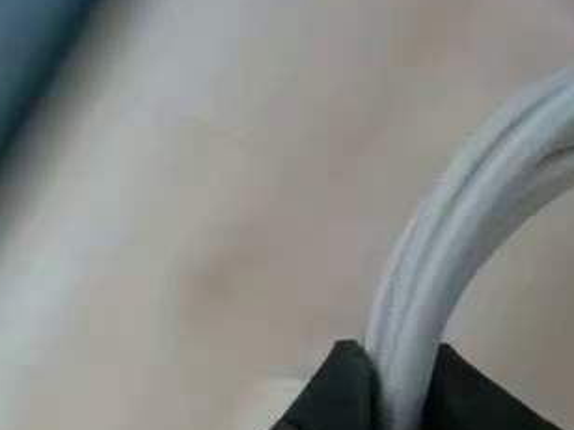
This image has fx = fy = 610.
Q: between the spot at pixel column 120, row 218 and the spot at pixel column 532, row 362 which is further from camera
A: the spot at pixel column 120, row 218
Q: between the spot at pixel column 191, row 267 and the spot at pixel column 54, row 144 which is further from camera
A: the spot at pixel column 54, row 144
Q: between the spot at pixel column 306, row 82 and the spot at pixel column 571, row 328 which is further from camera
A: the spot at pixel column 306, row 82
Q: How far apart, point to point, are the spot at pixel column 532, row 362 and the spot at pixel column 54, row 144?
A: ~8.8 in
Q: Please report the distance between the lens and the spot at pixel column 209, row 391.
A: ~8.4 in
